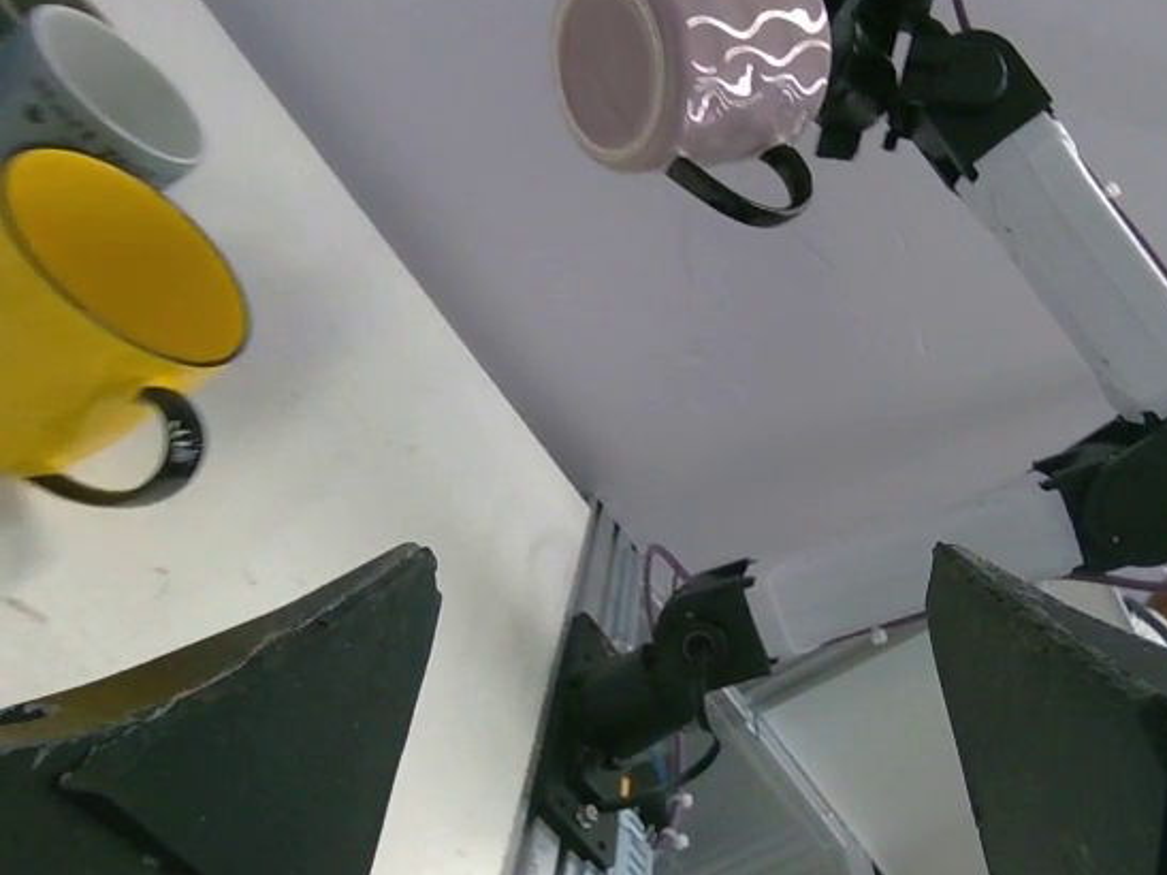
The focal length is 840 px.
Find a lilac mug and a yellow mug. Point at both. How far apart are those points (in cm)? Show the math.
Lilac mug: at (690, 43), depth ≈ 30.2 cm
Yellow mug: at (120, 299), depth ≈ 32.3 cm
Gap in the image plane ≈ 23.9 cm
Depth gap = 32.3 − 30.2 = 2.1 cm
Total distance = √(gap in the image plane² + depth gap²) = √(23.9² + 2.1²) = 24.0 cm
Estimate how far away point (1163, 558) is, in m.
0.449
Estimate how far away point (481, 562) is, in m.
0.554
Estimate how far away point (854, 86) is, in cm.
45.6
